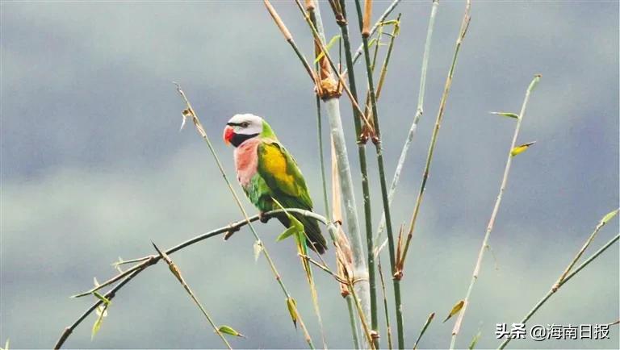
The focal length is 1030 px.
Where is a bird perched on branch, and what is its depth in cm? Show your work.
Pixel: (270, 172)
Edge pixels: (233, 116), (322, 253)
Span in pixels = √((322 − 233)² + (253 − 116)²) = 163 px
True span ≈ 21.5 cm
Distance = focal length × true span ÷ span in pixels = 1030 × 21.5 ÷ 163 = 135.9 cm
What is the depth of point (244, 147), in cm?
137.8
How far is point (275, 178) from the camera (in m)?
1.341
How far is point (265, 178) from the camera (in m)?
1.349
